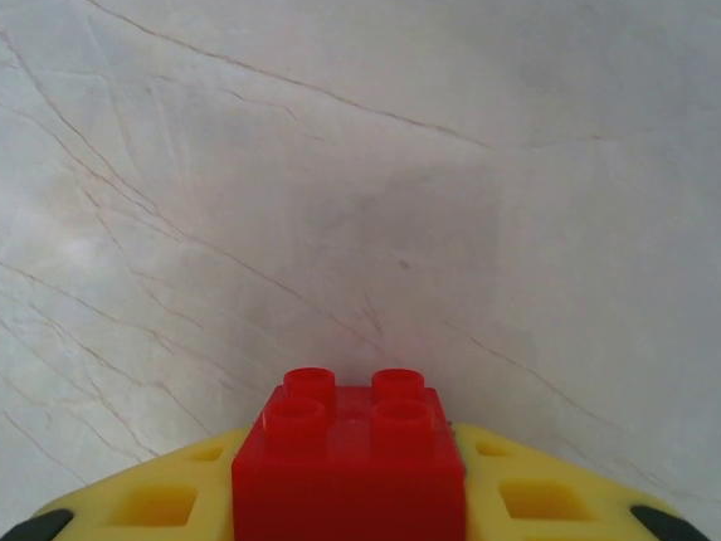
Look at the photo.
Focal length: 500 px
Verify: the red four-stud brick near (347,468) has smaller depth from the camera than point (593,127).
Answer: yes
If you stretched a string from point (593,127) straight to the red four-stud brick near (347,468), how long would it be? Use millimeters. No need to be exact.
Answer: 73mm
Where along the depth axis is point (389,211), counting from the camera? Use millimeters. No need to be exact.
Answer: 96mm
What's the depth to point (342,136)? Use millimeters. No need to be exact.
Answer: 96mm
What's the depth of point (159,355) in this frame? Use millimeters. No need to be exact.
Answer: 105mm
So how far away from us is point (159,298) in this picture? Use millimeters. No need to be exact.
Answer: 104mm
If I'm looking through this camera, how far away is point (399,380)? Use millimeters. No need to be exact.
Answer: 87mm
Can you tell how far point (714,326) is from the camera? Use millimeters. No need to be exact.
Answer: 92mm
